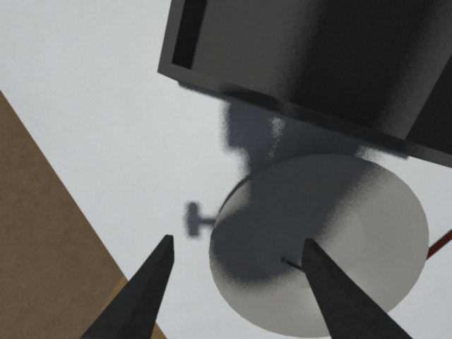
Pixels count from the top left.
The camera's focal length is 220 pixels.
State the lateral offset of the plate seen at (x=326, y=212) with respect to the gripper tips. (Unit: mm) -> right: 71 millimetres
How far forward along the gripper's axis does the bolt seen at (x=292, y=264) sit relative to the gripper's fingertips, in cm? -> ~4.7 centimetres
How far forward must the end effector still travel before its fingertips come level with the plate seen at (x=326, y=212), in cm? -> ~4.9 centimetres
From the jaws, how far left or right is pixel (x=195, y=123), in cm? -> left: 2.9 centimetres
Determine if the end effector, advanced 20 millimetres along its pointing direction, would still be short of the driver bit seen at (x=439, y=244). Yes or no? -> yes
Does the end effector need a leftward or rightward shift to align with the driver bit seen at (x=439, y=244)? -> right
